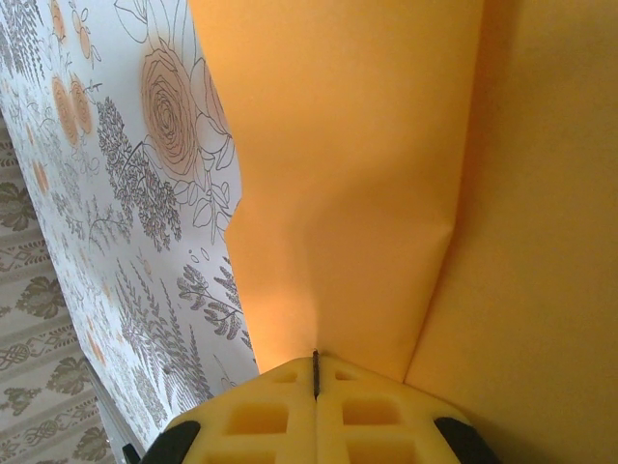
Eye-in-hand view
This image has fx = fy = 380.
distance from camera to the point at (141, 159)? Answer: About 14.9 cm.
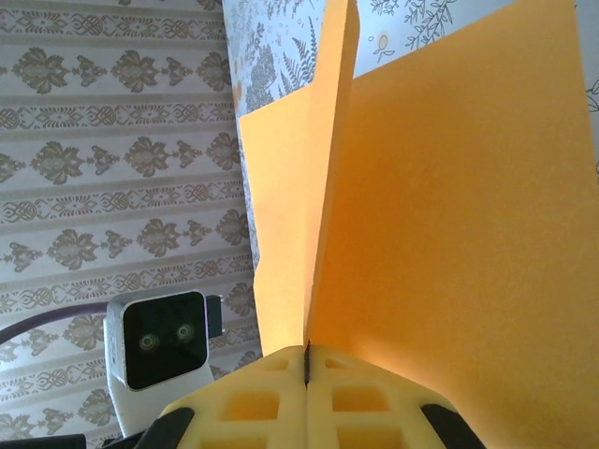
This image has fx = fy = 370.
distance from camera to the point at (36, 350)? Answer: About 58.9 cm.
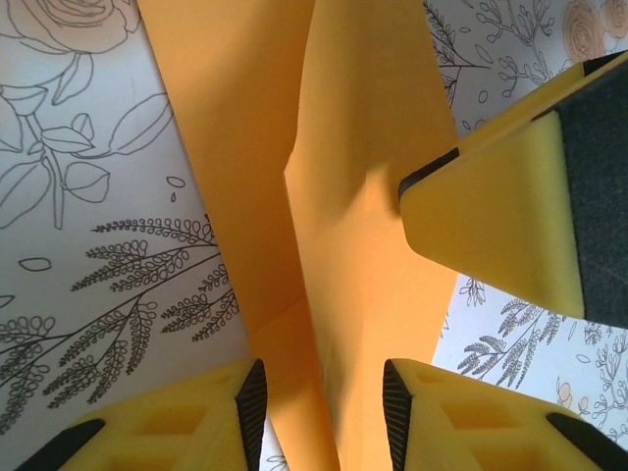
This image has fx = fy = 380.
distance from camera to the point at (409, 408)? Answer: About 6.8 cm.
